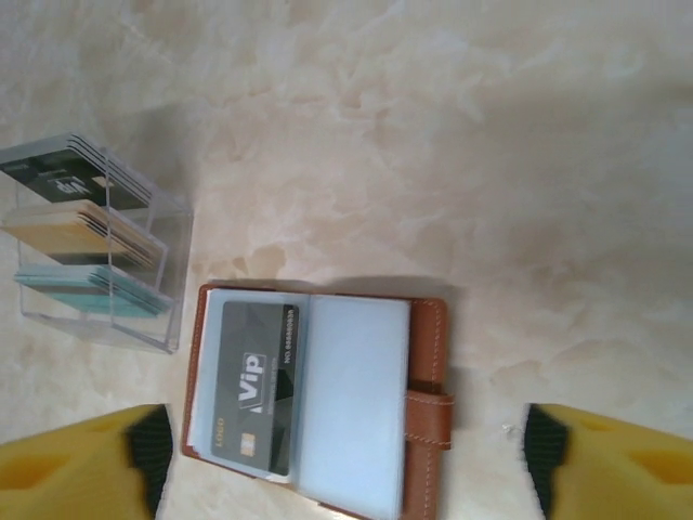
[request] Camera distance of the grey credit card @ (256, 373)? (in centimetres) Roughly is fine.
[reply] 23 centimetres.
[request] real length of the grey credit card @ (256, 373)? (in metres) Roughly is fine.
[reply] 0.08 metres.
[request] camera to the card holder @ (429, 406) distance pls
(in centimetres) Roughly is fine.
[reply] 18 centimetres.
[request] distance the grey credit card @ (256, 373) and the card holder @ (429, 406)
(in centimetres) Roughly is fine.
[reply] 10 centimetres.
